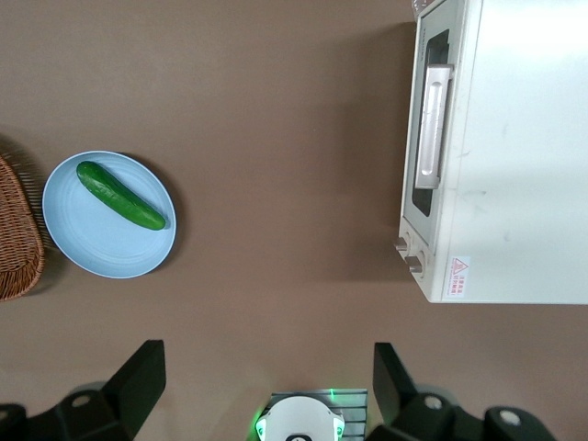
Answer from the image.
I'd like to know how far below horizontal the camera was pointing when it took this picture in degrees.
72°
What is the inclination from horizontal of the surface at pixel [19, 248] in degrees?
4°
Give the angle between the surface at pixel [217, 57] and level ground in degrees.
0°
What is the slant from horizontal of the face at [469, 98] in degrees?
7°
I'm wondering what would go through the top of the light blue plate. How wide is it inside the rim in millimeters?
213 mm
